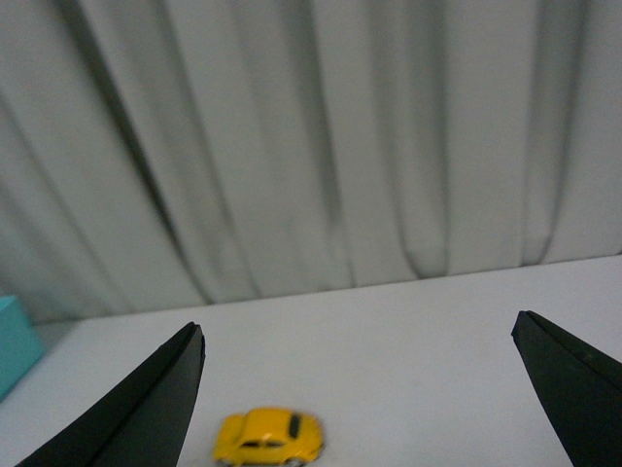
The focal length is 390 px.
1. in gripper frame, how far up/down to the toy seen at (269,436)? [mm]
Down by 267 mm
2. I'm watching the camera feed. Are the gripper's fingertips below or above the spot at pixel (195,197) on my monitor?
Below
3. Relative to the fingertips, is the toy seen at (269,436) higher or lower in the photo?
Lower
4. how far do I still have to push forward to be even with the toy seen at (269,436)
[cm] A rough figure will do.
14 cm
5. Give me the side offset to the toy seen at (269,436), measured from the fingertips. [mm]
Left by 47 mm
